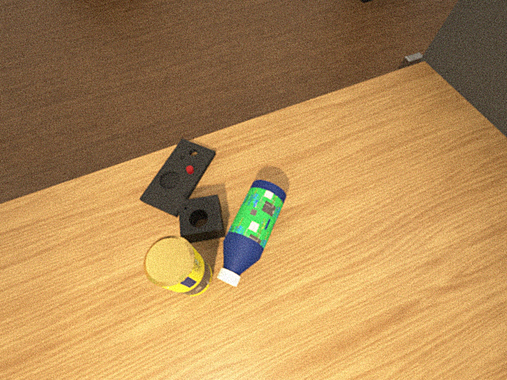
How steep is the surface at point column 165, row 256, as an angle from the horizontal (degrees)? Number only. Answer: 0
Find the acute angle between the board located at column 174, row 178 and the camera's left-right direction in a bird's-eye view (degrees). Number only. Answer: 66
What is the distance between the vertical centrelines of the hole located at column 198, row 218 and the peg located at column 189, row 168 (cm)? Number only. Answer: 10
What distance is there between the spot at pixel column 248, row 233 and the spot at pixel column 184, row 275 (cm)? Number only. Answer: 12
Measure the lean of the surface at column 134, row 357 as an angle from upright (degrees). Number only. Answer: 90
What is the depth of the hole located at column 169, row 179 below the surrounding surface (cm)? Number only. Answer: 1
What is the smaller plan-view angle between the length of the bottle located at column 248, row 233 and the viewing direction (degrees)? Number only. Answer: 25
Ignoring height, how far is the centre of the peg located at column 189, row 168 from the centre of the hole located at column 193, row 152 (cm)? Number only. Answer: 4
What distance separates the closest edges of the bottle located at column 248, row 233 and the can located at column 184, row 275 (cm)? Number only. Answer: 1
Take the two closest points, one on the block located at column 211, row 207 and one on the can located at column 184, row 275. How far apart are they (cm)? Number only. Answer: 3
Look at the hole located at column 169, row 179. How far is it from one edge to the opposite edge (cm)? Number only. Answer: 4
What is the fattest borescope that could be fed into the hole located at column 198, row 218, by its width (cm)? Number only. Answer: 3
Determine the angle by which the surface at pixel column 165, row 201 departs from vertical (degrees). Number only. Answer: 90
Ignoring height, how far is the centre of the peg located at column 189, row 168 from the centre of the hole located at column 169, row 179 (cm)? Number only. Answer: 4
